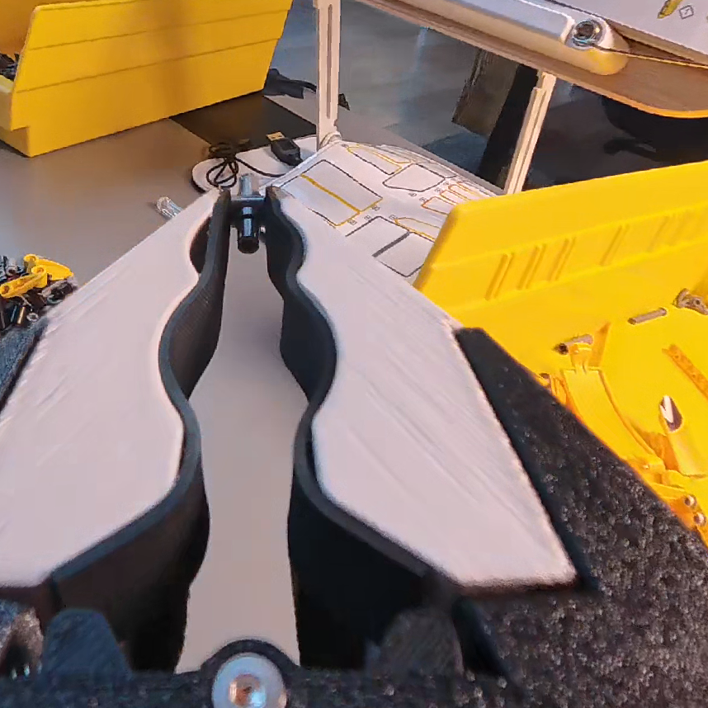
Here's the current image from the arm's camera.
the spot at 264,615 compared to the spot at 427,400, nearer:
spot at 427,400
the spot at 547,54 range from camera (centimetres):
30.3
deeper of the spot at 299,547 and the spot at 561,321:
spot at 561,321
camera-to-spot at 23,612 distance (centimetres):
6.1
the spot at 23,612 to the spot at 561,321 dist (centimetres):
34.5
est. distance the spot at 299,547 to the spot at 427,400 (centimetres):
2.4
the spot at 97,7 depth value (centimetres):
36.2
